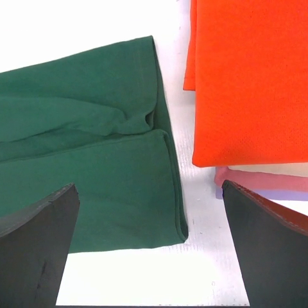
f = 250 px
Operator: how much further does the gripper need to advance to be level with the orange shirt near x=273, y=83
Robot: Estimated 6.6 centimetres.
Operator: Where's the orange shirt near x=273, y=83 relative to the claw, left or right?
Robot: Going by the photo, right.
